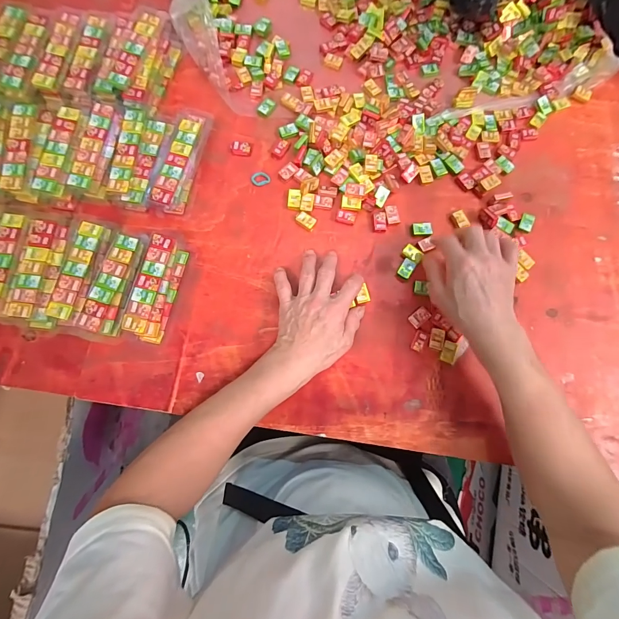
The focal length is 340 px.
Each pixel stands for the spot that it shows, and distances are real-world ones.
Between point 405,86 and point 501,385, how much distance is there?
435 mm

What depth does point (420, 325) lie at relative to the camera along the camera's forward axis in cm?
41.7

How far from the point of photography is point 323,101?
0.477 m

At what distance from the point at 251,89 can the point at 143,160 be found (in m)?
0.190

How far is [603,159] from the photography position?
49.1 centimetres

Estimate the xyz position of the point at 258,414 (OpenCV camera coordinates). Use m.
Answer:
(-0.052, 0.108, 0.348)

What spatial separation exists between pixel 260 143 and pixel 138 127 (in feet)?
0.516

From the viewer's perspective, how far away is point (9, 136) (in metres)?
0.428

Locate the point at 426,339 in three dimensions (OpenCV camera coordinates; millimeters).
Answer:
(143, 37, 413)

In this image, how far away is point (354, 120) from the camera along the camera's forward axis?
470mm

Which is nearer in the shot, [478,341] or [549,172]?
[478,341]

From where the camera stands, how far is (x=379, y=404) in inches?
15.84

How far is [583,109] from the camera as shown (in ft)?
1.660

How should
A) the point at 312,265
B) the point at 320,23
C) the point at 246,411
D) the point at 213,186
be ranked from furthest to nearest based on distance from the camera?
1. the point at 320,23
2. the point at 213,186
3. the point at 312,265
4. the point at 246,411

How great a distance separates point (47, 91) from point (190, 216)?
257mm

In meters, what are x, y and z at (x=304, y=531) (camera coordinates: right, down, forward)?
(-0.005, 0.210, 0.320)

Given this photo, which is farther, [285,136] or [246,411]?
[285,136]

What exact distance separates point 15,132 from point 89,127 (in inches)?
3.68

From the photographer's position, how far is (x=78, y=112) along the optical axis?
0.441 m

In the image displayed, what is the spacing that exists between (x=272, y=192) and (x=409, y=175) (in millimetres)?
189

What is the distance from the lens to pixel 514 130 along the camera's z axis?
0.489 meters

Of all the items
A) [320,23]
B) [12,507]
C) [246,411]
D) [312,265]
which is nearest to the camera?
[246,411]

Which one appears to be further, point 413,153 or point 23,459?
point 23,459
